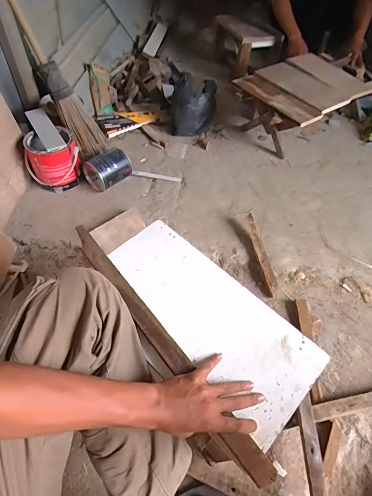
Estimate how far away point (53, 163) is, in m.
0.976
